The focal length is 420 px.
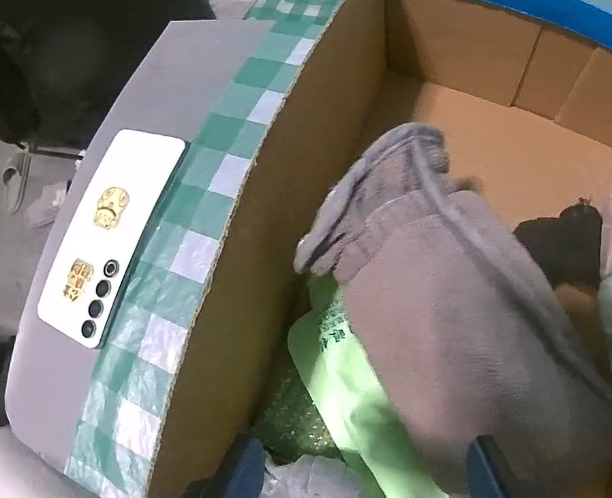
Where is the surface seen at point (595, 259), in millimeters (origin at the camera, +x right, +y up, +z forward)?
(140, 1, 170)

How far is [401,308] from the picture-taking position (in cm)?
16.3

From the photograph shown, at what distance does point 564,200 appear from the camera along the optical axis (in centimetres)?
23.5

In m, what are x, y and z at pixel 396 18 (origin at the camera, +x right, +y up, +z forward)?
(0.051, 0.149, 0.234)

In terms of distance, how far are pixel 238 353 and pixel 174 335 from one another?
9.4 cm

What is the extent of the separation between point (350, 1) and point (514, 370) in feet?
0.61

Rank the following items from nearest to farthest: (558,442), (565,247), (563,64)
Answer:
(558,442)
(565,247)
(563,64)

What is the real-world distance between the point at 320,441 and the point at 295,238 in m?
0.11

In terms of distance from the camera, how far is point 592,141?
24.4cm

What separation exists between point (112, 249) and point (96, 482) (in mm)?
163

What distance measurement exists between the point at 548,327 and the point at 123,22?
99.7 centimetres

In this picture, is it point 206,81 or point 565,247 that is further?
point 206,81

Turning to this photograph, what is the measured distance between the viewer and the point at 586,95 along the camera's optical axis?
214 mm

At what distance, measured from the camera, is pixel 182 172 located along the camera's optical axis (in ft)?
0.95

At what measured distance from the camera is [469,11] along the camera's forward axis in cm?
20.4

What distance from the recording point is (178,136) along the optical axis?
0.30m

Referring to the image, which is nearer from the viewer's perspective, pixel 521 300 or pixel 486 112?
pixel 521 300

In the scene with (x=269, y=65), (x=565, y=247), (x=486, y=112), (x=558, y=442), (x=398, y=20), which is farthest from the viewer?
(x=269, y=65)

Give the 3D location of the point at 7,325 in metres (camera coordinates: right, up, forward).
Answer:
(-1.046, -0.195, 1.167)

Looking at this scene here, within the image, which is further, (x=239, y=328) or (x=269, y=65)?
(x=269, y=65)

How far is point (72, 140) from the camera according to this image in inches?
40.04

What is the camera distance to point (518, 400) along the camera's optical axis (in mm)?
151

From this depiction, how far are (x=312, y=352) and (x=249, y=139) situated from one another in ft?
0.52
